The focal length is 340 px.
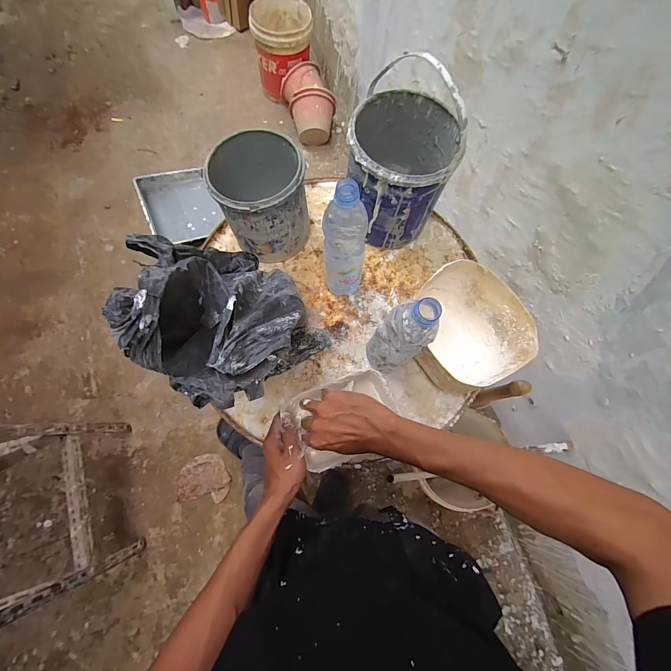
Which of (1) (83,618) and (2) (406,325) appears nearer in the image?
(2) (406,325)

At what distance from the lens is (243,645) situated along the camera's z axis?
297 mm

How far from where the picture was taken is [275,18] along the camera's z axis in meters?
1.969

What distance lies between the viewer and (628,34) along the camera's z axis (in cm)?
58.4

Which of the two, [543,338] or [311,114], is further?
[311,114]

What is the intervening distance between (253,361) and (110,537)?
4.605ft

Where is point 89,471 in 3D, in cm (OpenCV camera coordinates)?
(-97.8, 54.1, 135.3)

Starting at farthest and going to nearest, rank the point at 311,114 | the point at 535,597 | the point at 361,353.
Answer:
the point at 311,114 → the point at 535,597 → the point at 361,353

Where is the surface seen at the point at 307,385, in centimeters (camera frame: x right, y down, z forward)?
(-4.8, 8.7, 58.5)

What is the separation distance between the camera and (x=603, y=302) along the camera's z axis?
0.751 metres

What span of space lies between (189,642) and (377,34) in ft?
6.250

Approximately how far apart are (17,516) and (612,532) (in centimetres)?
184.1

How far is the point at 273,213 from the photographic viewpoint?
1.765 ft

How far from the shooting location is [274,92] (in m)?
2.057

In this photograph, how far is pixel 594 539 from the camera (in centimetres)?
28.5

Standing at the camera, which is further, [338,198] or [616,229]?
[616,229]

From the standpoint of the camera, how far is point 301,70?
1.913m

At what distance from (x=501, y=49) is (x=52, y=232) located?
207.3 cm

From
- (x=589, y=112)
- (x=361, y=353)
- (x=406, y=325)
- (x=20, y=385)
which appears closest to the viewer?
(x=406, y=325)

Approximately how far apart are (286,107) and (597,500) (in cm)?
246.6

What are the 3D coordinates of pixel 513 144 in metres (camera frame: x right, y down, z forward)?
(0.455, -0.490, 0.871)

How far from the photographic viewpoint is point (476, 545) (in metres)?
1.395

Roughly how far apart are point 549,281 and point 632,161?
30.8 centimetres
